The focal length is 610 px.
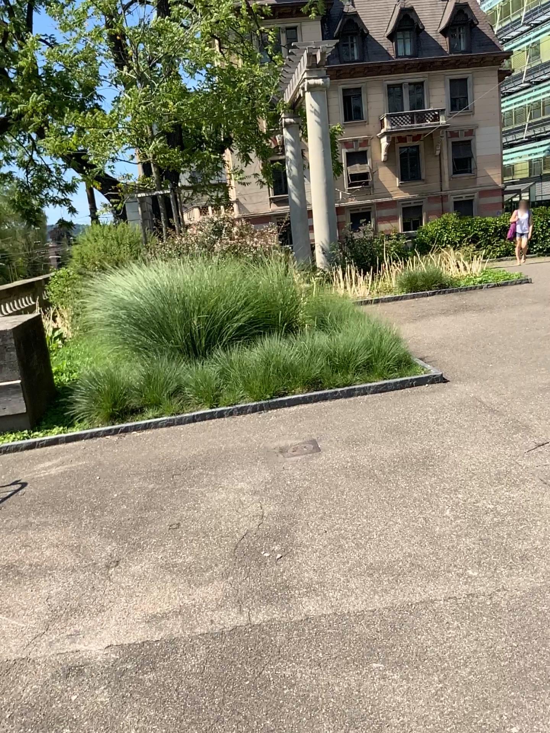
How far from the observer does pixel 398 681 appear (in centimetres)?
200

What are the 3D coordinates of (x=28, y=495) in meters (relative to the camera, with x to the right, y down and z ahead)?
(-1.60, 0.90, 4.02)

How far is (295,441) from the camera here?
14.5 feet

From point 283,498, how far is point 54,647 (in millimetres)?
1438

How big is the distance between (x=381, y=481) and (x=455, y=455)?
0.55 metres

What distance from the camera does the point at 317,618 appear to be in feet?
7.82

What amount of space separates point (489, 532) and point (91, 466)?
2.80 m

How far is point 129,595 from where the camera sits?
2.73m

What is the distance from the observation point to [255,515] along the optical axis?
3320mm

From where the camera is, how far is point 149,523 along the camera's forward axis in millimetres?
3395

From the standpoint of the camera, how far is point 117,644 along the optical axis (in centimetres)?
241

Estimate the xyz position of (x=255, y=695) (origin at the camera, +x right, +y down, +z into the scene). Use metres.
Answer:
(-0.06, 1.11, 2.03)

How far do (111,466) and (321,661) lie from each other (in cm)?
260

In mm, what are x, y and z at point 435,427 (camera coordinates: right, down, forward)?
(1127, 475, 4285)

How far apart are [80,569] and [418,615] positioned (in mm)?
1645

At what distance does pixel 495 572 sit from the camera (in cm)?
249

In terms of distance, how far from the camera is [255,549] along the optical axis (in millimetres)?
2965

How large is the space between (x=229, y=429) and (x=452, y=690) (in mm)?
3198
